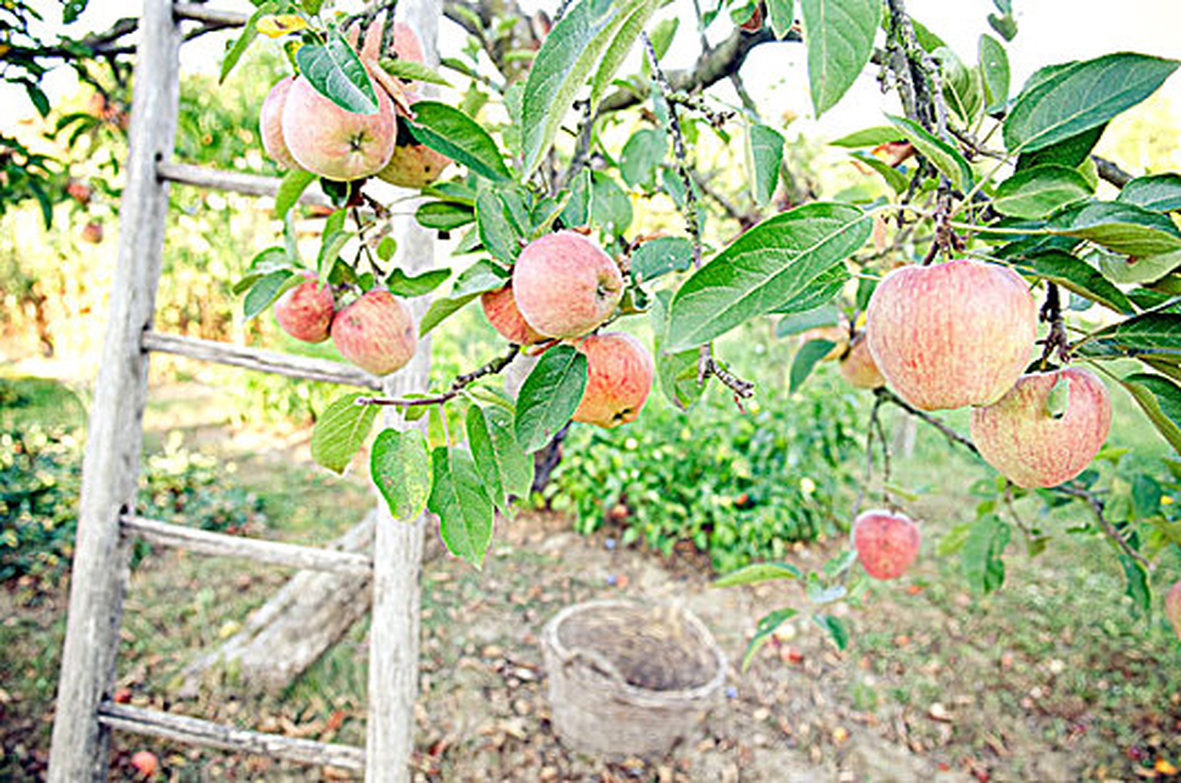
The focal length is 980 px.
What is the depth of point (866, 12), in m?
0.390
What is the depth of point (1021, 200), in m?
0.479
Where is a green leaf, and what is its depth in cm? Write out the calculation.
Position in the image: (766, 269)
Edges: (669, 329), (860, 211)
Apparent span = √((860 − 669)² + (329 − 211)²) = 225 px
Real span ≈ 10.3 cm
Depth = focal length × real span ÷ apparent span = 980 × 10.3 ÷ 225 = 44.9 cm
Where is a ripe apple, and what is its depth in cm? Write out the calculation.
Position in the image: (951, 332)
Edges: (868, 338), (1036, 325)
Apparent span = √((1036 − 868)² + (338 − 325)²) = 169 px
Real span ≈ 8.3 cm
Depth = focal length × real span ÷ apparent span = 980 × 8.3 ÷ 169 = 48.1 cm
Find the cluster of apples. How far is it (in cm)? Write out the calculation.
Position in the image: (976, 372)
Edges: (938, 265), (1016, 484)
Apparent span = √((1016 − 938)² + (484 − 265)²) = 232 px
Real span ≈ 11.7 cm
Depth = focal length × real span ÷ apparent span = 980 × 11.7 ÷ 232 = 49.4 cm
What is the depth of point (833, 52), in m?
0.396
